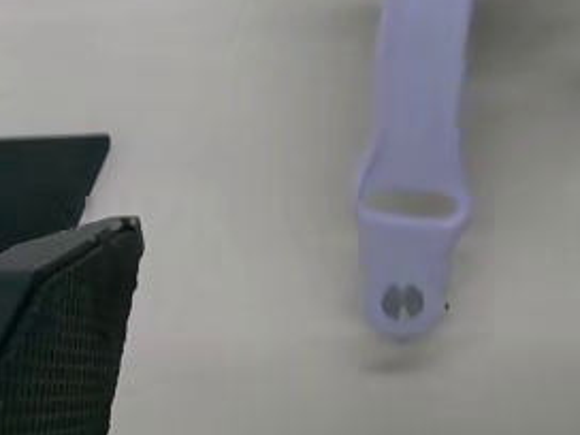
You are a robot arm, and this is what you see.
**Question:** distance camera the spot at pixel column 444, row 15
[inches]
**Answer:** 8in.

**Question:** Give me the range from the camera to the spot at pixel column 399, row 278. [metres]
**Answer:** 0.21m.

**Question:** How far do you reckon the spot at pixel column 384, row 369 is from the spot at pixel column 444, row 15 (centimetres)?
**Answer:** 9cm.

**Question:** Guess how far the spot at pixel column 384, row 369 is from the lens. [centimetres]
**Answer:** 21cm.

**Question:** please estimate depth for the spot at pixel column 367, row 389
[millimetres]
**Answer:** 210mm.

